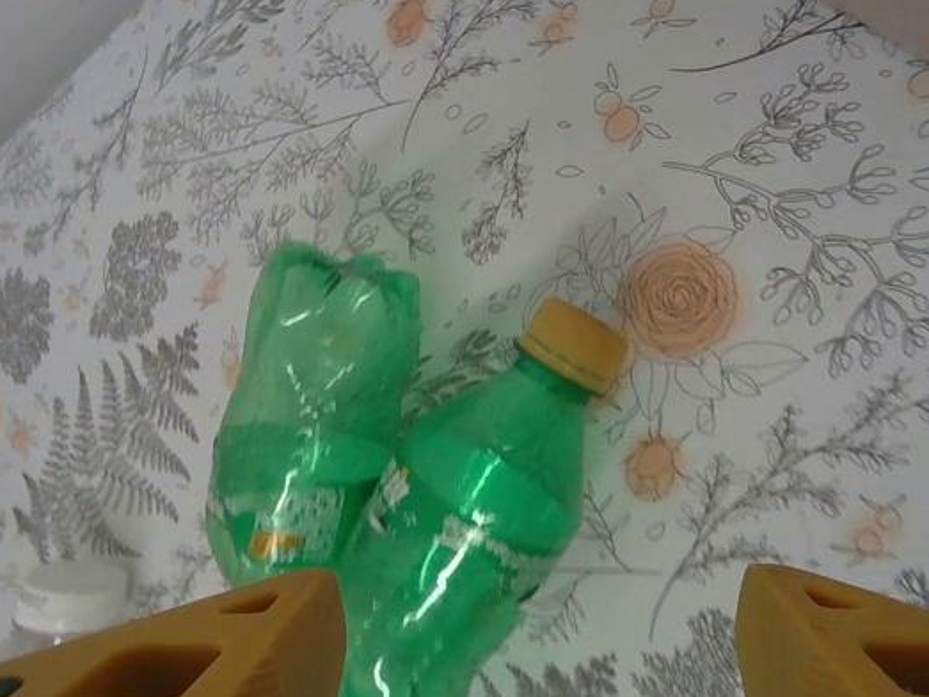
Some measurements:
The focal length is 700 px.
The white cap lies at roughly 0.287 meters from the camera.
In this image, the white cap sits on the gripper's left.
